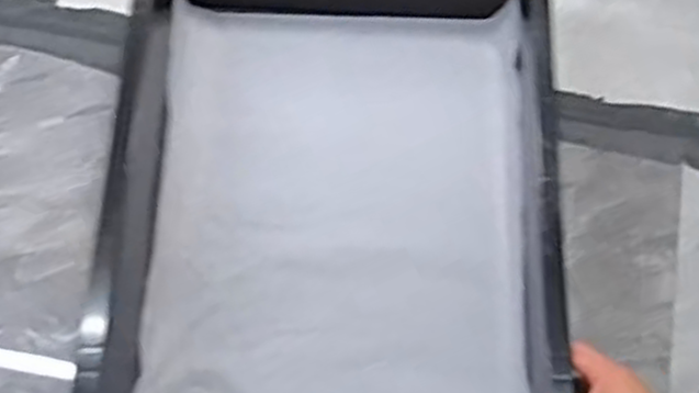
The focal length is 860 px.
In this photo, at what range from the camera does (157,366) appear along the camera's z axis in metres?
0.627

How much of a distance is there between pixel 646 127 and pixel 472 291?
0.225 meters

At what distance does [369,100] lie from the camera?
73.0 cm

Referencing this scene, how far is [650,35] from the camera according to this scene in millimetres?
778

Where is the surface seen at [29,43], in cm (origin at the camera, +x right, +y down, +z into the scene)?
(-28.2, -13.4, 81.3)

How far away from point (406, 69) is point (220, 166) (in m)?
0.176

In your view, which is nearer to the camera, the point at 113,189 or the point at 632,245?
the point at 113,189

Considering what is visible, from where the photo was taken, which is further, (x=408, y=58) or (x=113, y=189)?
(x=408, y=58)

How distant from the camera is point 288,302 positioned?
662 mm

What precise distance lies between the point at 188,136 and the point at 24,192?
5.83 inches

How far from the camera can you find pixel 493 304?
652 millimetres

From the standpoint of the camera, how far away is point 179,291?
0.653 m

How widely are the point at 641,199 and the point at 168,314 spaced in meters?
0.390

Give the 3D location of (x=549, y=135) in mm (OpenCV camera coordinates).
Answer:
(145, -43, 616)

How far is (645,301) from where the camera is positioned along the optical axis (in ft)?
2.199

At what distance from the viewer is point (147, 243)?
2.127 feet

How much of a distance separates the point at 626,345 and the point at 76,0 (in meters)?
0.578

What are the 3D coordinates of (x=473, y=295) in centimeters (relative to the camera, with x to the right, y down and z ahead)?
(9.7, 7.7, 65.9)

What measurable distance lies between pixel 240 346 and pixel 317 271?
84 millimetres

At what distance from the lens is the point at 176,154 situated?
2.305 ft
